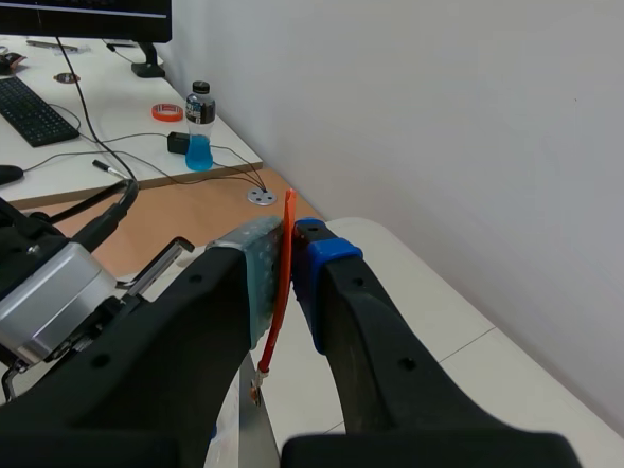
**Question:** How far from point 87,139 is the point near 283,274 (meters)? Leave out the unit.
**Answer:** 1.164

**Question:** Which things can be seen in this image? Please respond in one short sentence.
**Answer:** A monitor, a keyboard, a bottle, a roll of tape, several cables and a gripper are visible.

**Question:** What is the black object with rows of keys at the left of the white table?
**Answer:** A computer keyboard

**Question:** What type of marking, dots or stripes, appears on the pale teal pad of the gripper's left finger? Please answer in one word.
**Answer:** Dots

